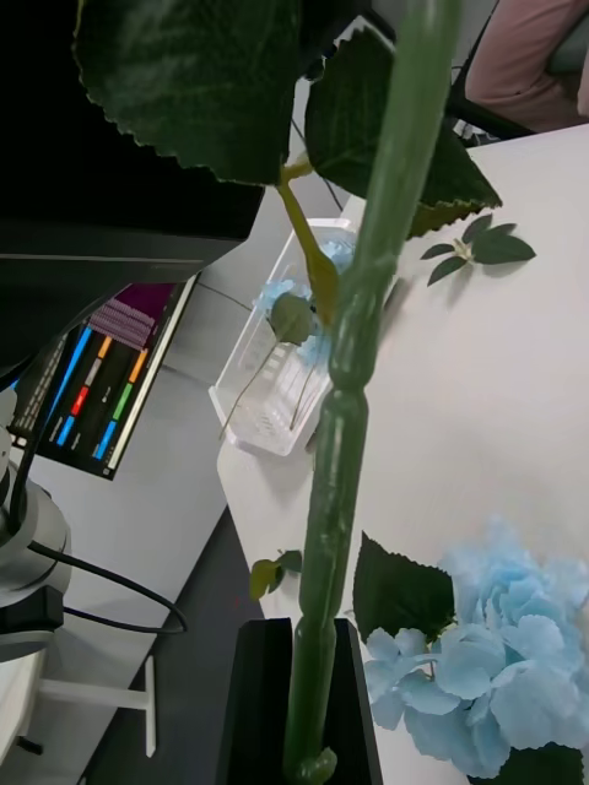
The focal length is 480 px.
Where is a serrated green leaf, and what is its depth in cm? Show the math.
Location: (392, 593)
Edges: (354, 587), (452, 587)
Size in pixels = 452 - 354 = 98 px
True size: about 7.3 cm
Distance from the camera = focal length * true size / size in pixels = 480 * 7.3 / 98 = 35.8 cm
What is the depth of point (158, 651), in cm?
299.3
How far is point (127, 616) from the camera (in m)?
2.886
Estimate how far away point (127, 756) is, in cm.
280.7
